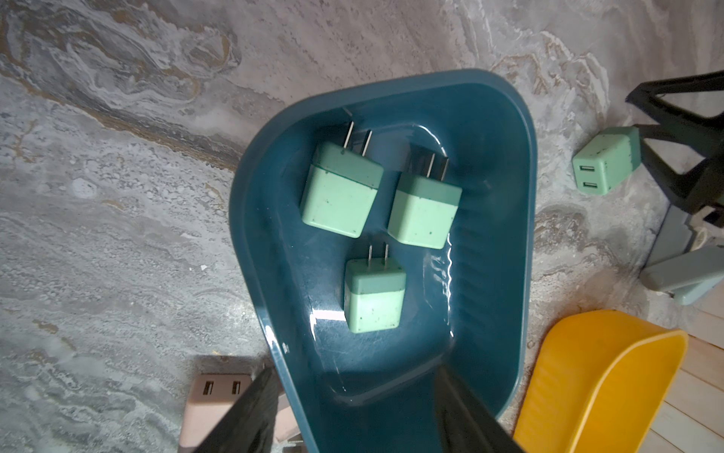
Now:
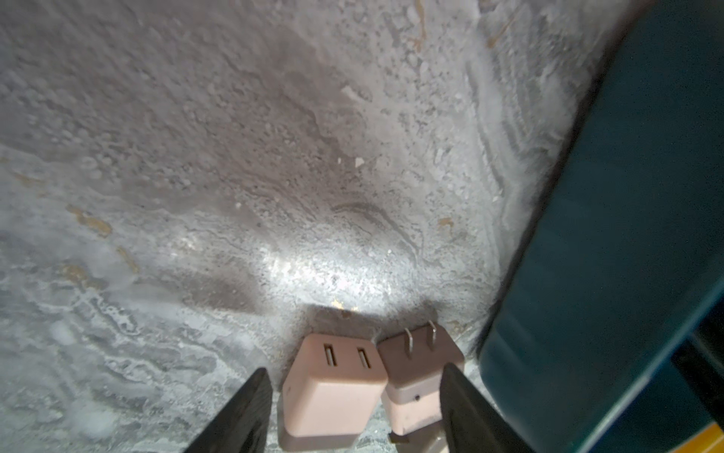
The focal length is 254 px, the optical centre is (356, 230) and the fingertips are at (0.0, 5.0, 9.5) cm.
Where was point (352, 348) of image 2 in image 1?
[229, 382]
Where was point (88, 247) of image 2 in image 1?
[45, 340]
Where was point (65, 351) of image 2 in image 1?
[34, 405]
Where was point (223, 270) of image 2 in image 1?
[129, 342]
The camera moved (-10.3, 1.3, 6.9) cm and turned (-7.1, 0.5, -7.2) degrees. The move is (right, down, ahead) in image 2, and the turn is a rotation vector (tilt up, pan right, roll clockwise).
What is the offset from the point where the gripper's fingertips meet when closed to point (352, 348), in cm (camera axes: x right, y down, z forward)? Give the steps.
In image 1: (229, 382)
Lens distortion: small
Without the rotation = (229, 382) rotated by (7.1, -0.5, 7.2) degrees = (219, 327)
Disparity in x = 219 − 352 = -133 px
Pixels from centre = 219 − 356 = -137 px
Depth = (focal length × move right − pixels from centre × move ahead) / disparity = (254 × (-10.3) − (-137) × 6.9) / (-133) = (-2616.2 − (-945.3)) / (-133) = -1670.9 / (-133) = 12.6 cm
Right of the camera ≈ -0.2 cm
Down from the camera ≈ 5.5 cm
Offset = (right, down, depth) − fingertips = (-0.2, 5.5, 12.6) − (0.0, 5.0, 9.5) = (-0.2, 0.5, 3.1) cm
Between the fingers? no
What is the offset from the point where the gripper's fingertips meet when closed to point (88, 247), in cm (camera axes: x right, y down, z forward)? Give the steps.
In image 1: (45, 340)
Lens distortion: small, but non-square pixels can throw off triangulation
Depth ≈ 8.2 cm
Right of the camera = (x − centre x) × depth / focal length = (88 − 356) × 8.2 / 254 = -8.7 cm
Down from the camera = (y − centre y) × depth / focal length = (247 − 230) × 8.2 / 254 = 0.5 cm
Offset = (right, down, depth) − fingertips = (-8.7, 0.5, 8.2) − (0.0, 5.0, 9.5) = (-8.7, -4.5, -1.3) cm
Between the fingers? no
